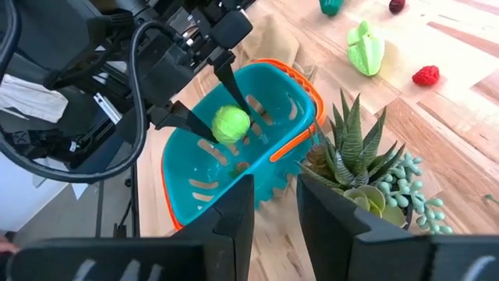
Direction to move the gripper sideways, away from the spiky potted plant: left.
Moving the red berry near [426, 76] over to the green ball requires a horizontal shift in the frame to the left.
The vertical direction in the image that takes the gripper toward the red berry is up.
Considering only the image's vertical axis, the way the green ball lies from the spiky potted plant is up.
